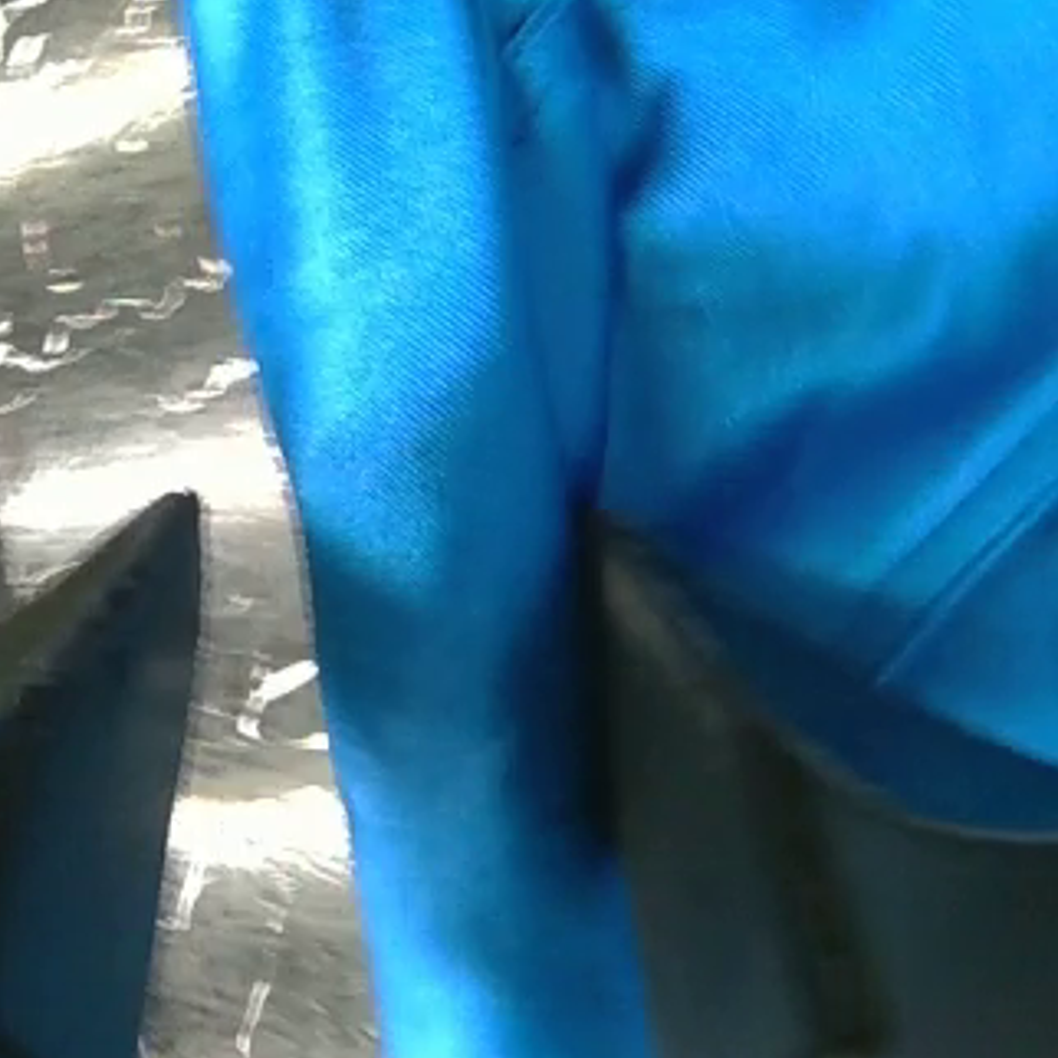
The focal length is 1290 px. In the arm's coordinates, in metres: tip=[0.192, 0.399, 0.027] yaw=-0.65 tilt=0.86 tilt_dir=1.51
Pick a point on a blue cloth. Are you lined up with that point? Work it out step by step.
Blue cloth: pixel (875, 185)
Spot straight below the gripper: (379, 533)
Error right in the picture ≈ 0.051 m
Error up in the picture ≈ 0.041 m
Picture right, in the arm's axes = (cos(yaw), sin(yaw)) = (cos(-0.65), sin(-0.65)) = (0.796, -0.605)
Picture up, in the arm's axes = (-sin(yaw), cos(yaw)) = (0.605, 0.796)
Move = error right · picture right + error up · picture up = 0.051 · (0.796, -0.605) + 0.041 · (0.605, 0.796) = (0.065, 0.002) m
Target = tip + move = (0.192, 0.399) + (0.065, 0.002) = (0.257, 0.401) m
Distance to move = √(0.065² + 0.002²) = 0.065 m
Lined up (within 0.02 m)? 0.065 ≥ 0.02, so no
